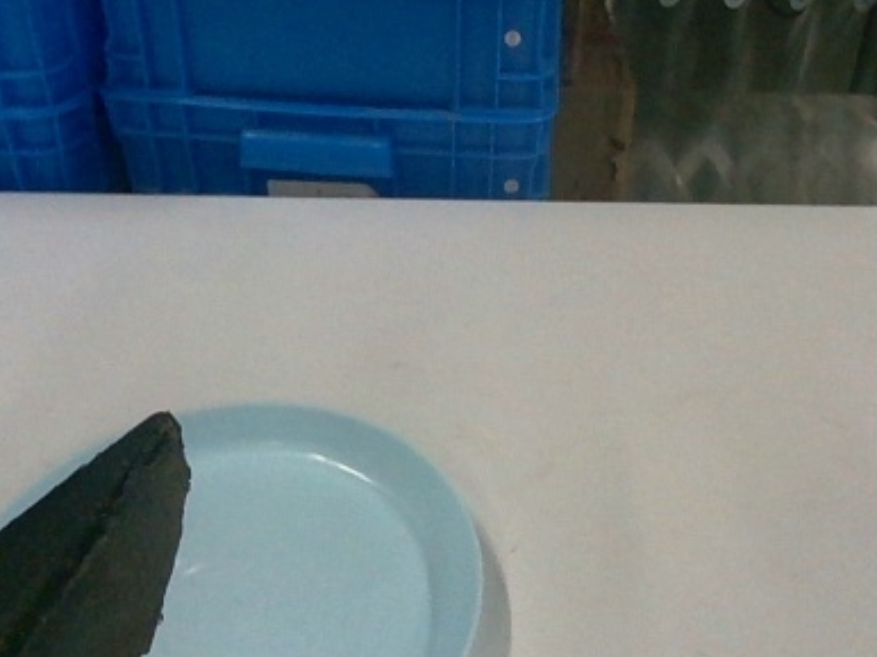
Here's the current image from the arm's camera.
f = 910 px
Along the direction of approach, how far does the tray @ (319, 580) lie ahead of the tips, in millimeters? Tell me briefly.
To be level with the tray @ (319, 580), the gripper must still advance 151 millimeters.
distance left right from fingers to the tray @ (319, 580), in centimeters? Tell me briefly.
To line the gripper up with the tray @ (319, 580), it needs to move 7.0 centimeters left.
